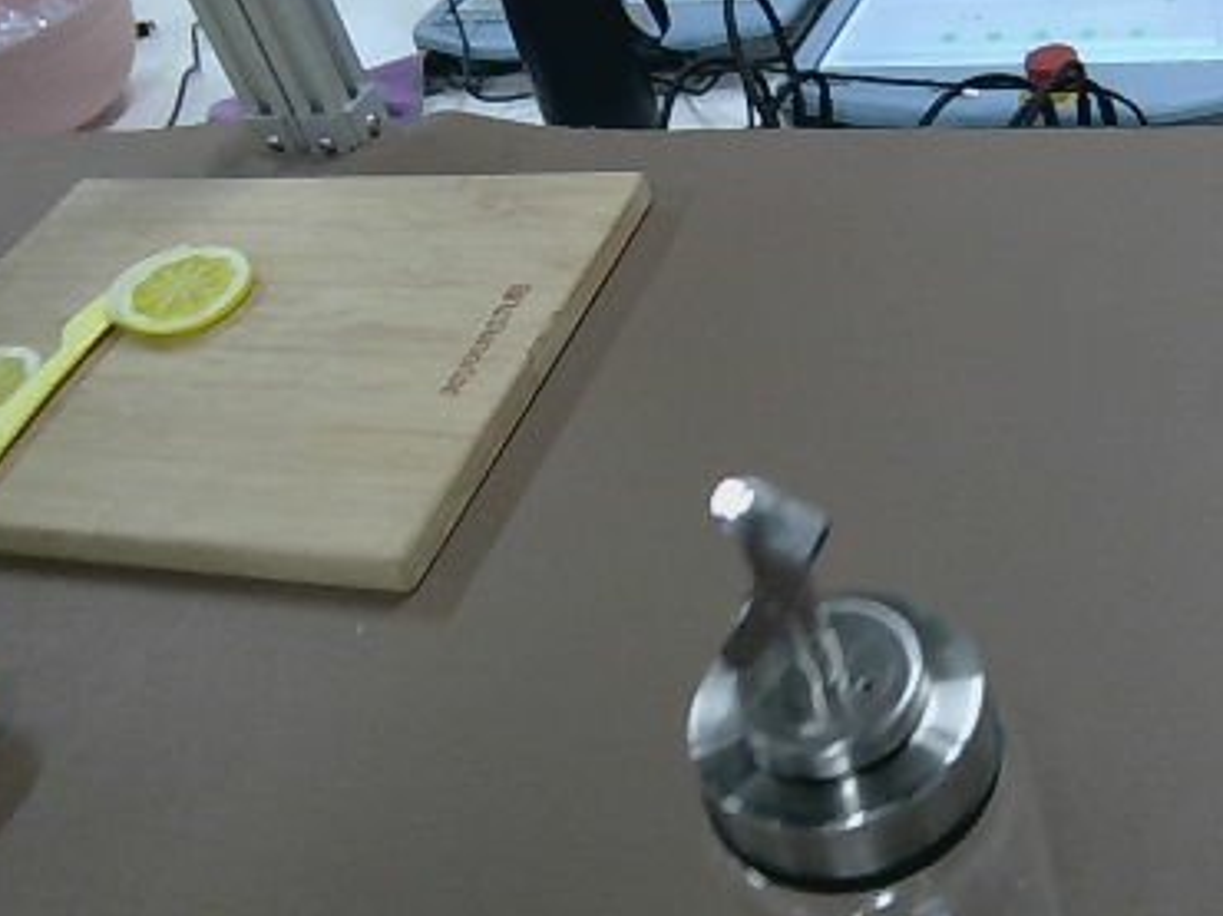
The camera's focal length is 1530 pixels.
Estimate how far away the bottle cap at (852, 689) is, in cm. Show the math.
Real span: about 4.8 cm
Endpoints: (707, 675), (989, 704)
Span in pixels = sqrt((989 - 707)^2 + (704 - 675)^2) = 283 px
Depth = focal length * real span / span in pixels = 1530 * 4.8 / 283 = 26.0 cm
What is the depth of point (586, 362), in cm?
62.1
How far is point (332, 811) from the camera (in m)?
0.48
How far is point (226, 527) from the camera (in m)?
0.57
